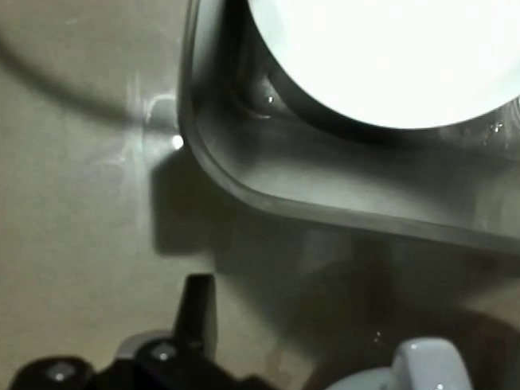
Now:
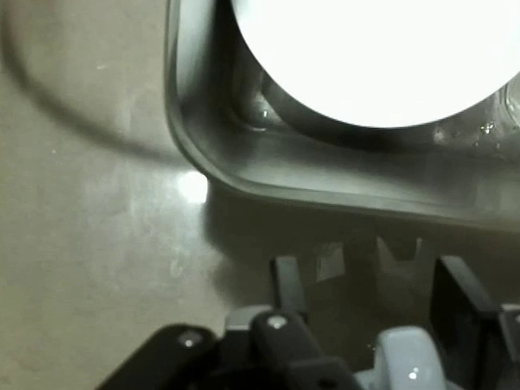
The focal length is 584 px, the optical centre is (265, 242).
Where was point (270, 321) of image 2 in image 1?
on the gripper
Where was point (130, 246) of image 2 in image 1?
[134, 258]
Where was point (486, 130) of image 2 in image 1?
[496, 128]
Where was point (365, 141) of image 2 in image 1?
[368, 135]
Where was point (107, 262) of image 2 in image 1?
[108, 273]
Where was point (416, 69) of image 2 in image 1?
[434, 70]
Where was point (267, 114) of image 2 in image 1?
[272, 100]
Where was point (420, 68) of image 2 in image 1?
[437, 68]
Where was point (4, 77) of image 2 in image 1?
[4, 75]
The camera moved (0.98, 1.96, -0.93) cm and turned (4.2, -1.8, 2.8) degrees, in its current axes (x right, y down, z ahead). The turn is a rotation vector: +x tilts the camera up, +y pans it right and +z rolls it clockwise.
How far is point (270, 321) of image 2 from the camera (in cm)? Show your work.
In image 1: it moves with the camera, so can't triangulate
Depth ≈ 12.8 cm
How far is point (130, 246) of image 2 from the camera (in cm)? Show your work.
In image 1: (134, 258)
Lens distortion: small
Corrected for the turn = (134, 258) rotated by (-4.2, 1.8, -2.8) degrees = (155, 307)
Parallax in y = 307 - 246 = 61 px
Pixels from centre = 307 - 242 = 65 px
Depth = (focal length * move down - pixels from centre * move ahead) / parallax = (584 * 1.96 - 65 * (-0.93)) / 61 = (1144.64 - (-60.45)) / 61 = 1205.09 / 61 = 19.8 cm
